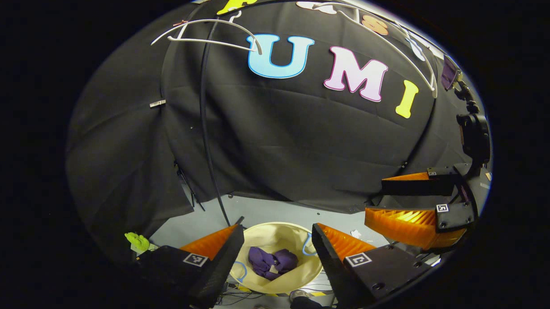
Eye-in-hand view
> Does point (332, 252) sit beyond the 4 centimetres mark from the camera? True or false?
true
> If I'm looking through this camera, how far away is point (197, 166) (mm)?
around 931 millimetres
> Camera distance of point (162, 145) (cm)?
around 72.0 centimetres
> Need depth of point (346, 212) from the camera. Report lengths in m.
around 1.028 metres
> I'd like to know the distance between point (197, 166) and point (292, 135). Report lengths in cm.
around 70.8 centimetres
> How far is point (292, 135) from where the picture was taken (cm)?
around 73.7 centimetres
